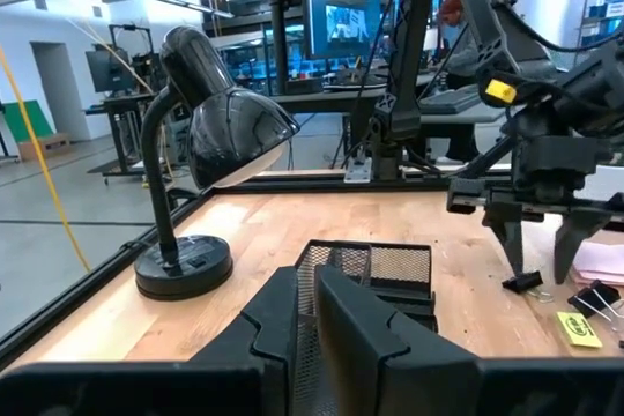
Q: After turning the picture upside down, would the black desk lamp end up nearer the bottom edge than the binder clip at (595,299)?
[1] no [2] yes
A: 2
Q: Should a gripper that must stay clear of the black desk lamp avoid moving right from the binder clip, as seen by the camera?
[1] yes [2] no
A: 2
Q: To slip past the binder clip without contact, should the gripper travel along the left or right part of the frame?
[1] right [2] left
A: 2
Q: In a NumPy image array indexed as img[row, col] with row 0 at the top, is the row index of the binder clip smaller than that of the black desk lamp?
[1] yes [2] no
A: 2
